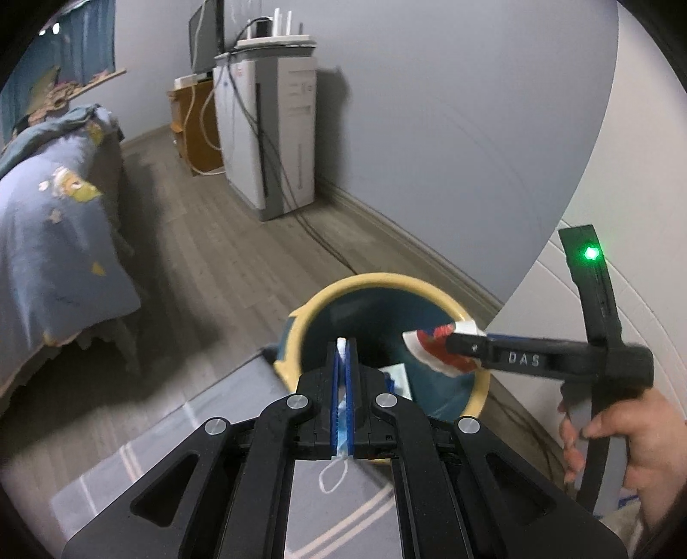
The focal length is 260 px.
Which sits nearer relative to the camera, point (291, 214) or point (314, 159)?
point (314, 159)

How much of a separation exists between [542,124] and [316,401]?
1.929 feet

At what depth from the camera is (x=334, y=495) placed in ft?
0.72

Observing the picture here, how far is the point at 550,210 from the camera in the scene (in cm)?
41.9

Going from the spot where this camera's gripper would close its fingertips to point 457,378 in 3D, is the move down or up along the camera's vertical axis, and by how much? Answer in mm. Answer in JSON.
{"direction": "down", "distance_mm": 106}

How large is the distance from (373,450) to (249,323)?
24.31 inches

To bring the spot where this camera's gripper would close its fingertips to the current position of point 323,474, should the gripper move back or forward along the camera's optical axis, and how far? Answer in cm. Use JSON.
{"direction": "forward", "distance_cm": 10.4}

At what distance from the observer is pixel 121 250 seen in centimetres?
55.6

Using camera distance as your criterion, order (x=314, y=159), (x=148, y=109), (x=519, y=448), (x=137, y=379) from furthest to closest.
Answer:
(x=148, y=109), (x=314, y=159), (x=137, y=379), (x=519, y=448)

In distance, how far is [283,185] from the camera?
2.824 feet

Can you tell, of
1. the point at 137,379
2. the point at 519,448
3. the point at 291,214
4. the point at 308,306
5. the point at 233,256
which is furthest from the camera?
the point at 291,214

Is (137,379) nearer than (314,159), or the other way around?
(137,379)

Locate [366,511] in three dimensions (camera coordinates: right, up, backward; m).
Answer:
(0.024, -0.245, -0.206)

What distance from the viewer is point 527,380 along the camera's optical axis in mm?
470

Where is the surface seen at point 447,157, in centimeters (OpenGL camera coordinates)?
(25.1, 30.9, -55.8)

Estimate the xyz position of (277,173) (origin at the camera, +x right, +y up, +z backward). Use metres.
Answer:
(-0.225, 0.369, -0.810)

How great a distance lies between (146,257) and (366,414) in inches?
39.38

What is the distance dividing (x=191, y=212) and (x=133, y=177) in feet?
2.93

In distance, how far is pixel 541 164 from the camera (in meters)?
0.39

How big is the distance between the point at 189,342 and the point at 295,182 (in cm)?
63.4

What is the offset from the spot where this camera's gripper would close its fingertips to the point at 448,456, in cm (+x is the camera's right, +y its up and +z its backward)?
(3.1, -1.6, 6.9)

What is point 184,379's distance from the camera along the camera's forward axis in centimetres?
50.6

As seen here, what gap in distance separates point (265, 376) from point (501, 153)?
0.61m

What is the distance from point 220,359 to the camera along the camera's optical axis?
55.5 centimetres

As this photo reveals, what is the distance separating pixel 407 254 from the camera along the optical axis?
0.81 meters

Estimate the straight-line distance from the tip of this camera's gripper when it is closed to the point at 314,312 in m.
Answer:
0.22

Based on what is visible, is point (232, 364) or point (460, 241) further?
point (460, 241)
